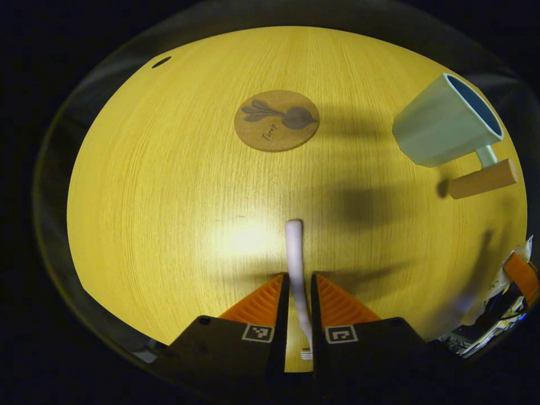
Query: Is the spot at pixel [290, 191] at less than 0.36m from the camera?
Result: yes
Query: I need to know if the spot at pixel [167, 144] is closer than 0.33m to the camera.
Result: yes
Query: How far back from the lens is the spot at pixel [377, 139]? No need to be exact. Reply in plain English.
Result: It's about 0.15m away.
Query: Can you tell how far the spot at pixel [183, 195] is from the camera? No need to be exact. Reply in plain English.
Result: Close to 0.16m.
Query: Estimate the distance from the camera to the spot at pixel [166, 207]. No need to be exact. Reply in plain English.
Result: Depth: 0.16m.
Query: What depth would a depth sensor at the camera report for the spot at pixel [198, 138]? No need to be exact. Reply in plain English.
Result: Approximately 0.17m.
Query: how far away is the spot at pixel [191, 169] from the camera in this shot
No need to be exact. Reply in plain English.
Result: About 0.16m from the camera.
